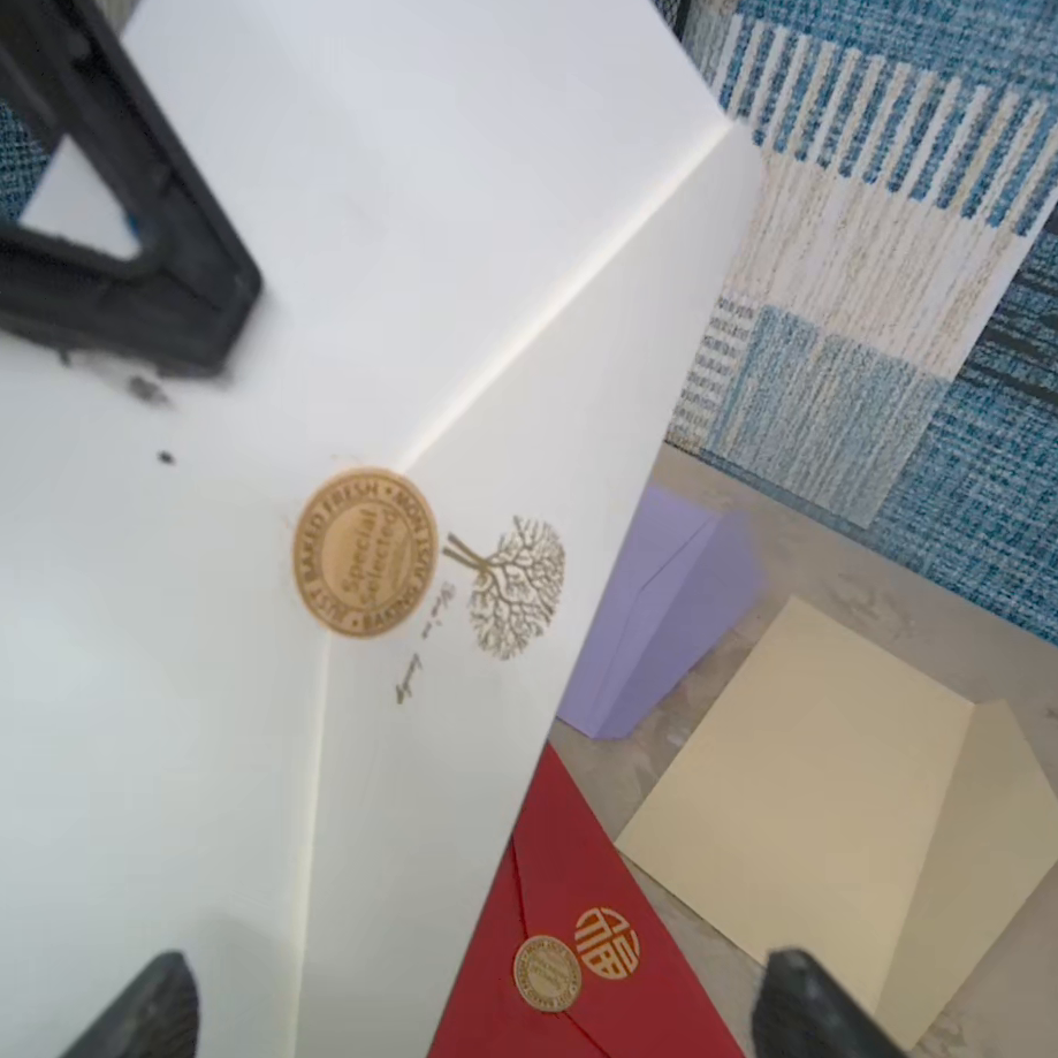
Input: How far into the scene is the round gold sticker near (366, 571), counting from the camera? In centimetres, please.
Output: 13.1 cm
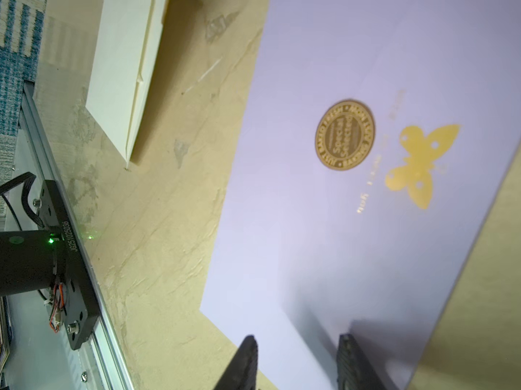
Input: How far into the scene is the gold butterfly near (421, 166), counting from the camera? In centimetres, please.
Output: 8.2 cm
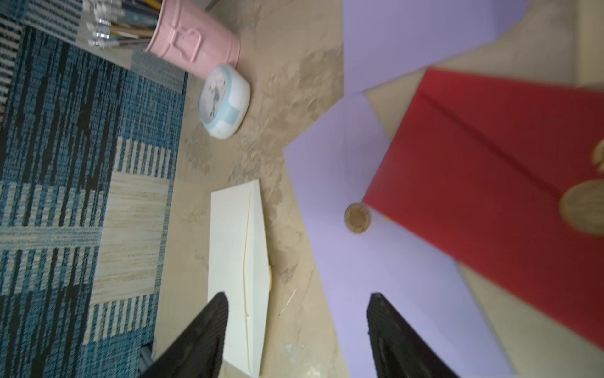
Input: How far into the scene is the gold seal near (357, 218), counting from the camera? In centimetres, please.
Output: 18.9 cm
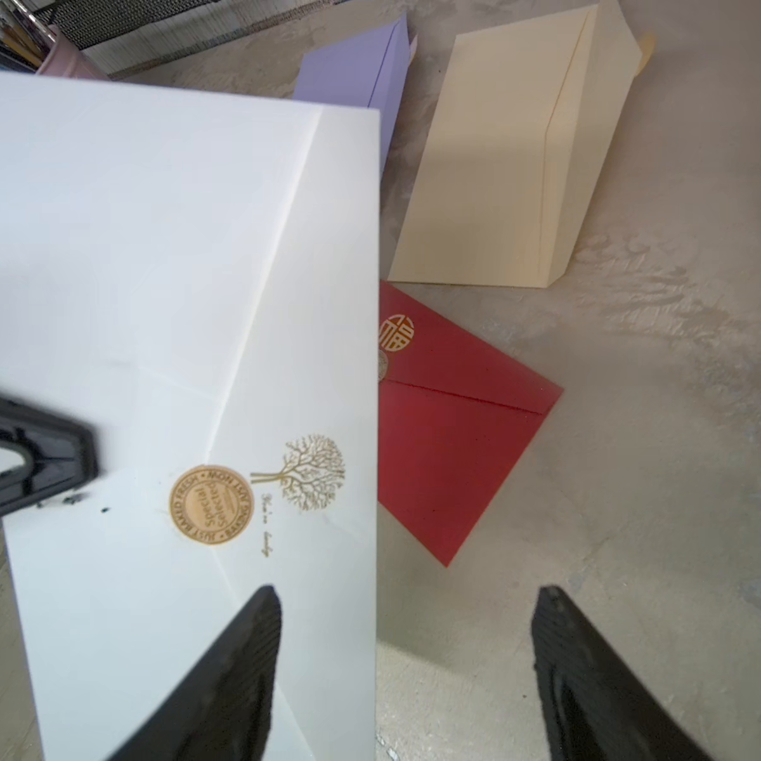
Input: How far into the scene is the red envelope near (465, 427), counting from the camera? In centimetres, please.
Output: 25.2 cm
